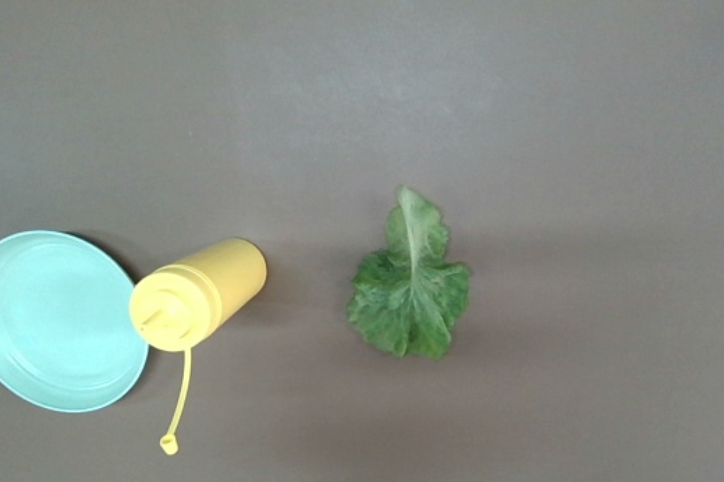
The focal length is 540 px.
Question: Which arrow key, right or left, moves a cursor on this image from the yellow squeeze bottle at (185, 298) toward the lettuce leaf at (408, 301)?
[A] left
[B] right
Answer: [B]

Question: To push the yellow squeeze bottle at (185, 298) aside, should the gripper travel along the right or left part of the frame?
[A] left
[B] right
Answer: [A]

